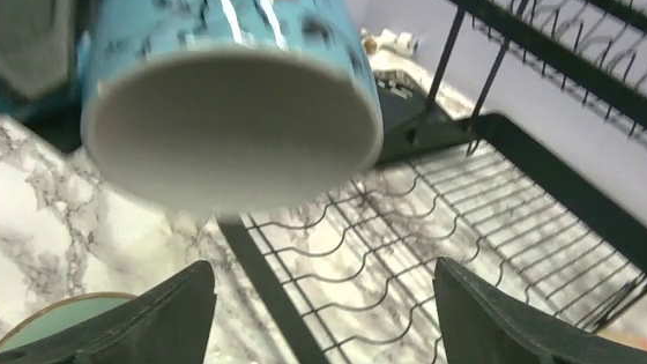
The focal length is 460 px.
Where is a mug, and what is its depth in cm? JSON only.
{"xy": [231, 103], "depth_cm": 11.8}
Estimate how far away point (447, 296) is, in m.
0.132
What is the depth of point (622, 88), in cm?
28.4
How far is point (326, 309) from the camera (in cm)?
41.4
